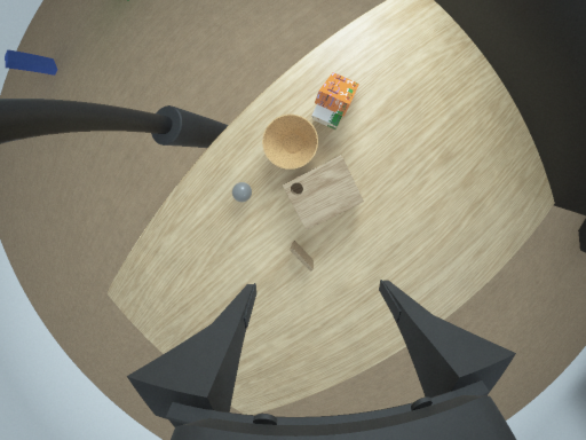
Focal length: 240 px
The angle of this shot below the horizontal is 75 deg.
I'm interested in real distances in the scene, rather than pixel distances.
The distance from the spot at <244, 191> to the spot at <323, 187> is 14.8 centimetres.
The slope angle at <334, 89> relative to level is 44 deg.
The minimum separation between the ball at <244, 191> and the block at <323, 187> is 6.8 centimetres.
